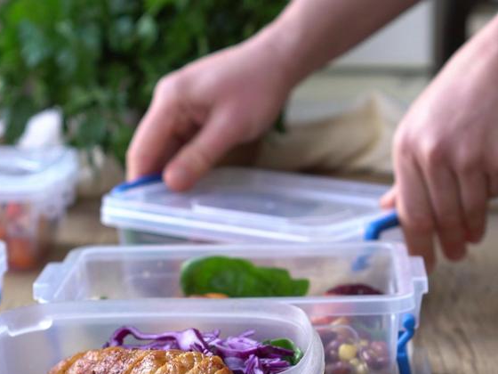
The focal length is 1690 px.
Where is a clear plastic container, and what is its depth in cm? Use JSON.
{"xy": [341, 321], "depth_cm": 89.2}
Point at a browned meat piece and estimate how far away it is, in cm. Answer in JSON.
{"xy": [139, 367], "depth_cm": 76.2}
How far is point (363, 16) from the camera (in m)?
1.20
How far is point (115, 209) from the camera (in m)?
1.16
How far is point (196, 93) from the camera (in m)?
1.18
